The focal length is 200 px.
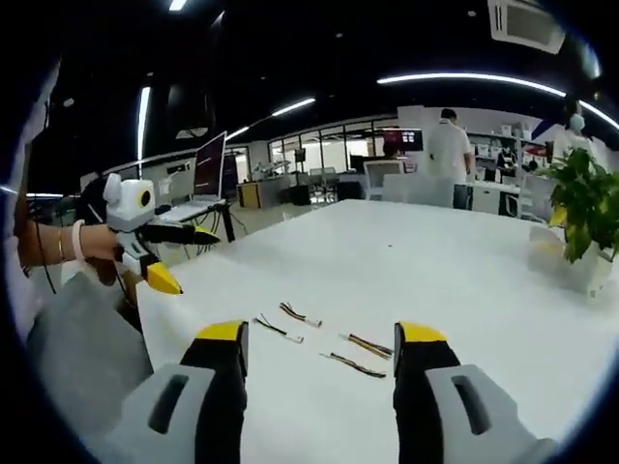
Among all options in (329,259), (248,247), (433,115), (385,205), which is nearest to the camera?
(329,259)

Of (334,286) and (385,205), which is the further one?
(385,205)

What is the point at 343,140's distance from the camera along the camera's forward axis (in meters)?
5.371

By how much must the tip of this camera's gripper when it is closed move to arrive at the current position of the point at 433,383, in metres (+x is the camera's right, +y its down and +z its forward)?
(0.028, -0.006, -0.081)

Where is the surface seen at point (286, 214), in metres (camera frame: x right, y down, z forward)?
(-0.604, -0.444, 4.098)

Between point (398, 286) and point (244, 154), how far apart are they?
5983 mm

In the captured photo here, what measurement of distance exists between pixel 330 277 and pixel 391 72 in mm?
4242

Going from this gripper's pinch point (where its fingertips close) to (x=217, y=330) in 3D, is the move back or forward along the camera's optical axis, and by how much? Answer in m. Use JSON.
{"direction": "back", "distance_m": 0.037}

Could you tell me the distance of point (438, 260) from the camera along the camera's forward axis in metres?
0.427

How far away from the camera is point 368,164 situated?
6.753 feet

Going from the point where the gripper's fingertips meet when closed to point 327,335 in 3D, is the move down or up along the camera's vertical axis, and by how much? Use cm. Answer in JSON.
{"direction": "down", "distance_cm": 8.8}

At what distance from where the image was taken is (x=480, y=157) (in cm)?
363.7

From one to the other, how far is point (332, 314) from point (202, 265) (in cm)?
41.8

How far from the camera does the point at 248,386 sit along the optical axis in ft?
0.615

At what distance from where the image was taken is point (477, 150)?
362.5 cm

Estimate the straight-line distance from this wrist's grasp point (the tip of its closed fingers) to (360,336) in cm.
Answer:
16.5

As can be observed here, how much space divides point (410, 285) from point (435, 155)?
246.0cm

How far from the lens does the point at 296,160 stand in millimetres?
4726

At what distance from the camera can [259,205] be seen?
4834 mm

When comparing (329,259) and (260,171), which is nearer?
(329,259)

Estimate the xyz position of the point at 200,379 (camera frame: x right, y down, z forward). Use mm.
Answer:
(-42, 52, 51)

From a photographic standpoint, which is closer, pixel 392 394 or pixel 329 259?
pixel 392 394

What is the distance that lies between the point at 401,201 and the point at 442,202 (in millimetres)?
252

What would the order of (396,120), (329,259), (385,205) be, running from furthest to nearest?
1. (396,120)
2. (385,205)
3. (329,259)

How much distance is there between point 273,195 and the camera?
5038mm

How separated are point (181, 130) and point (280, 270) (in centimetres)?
526.0

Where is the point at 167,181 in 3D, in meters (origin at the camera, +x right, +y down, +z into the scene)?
(-3.972, -1.464, 4.254)
